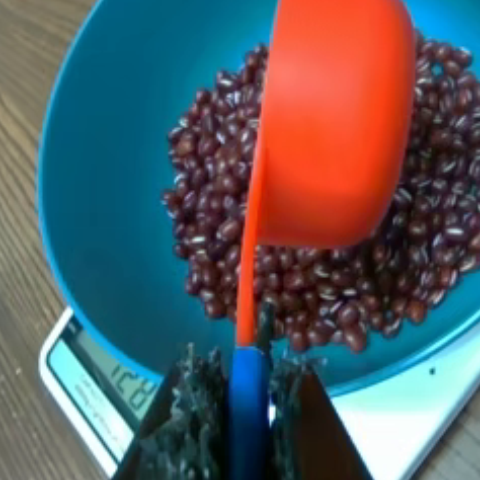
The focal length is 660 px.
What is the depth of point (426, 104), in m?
0.220
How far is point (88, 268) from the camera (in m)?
0.202
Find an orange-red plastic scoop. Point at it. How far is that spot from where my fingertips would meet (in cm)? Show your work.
Where the fingertips would meet: at (262, 394), depth ≈ 9.5 cm
Orange-red plastic scoop: at (339, 71), depth ≈ 13.9 cm
Ahead = object depth - fingertip depth = 13.9 - 9.5 = 4.4 cm
Right of the fingertips ≈ 1.6 cm
Down from the fingertips ≈ -5.2 cm
Straight-line distance = √(ahead² + right² + down²) = √(4.4² + 1.6² + (-5.2)²) = 7.0 cm
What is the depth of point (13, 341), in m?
0.324
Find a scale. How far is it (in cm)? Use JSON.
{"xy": [100, 391], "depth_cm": 27.0}
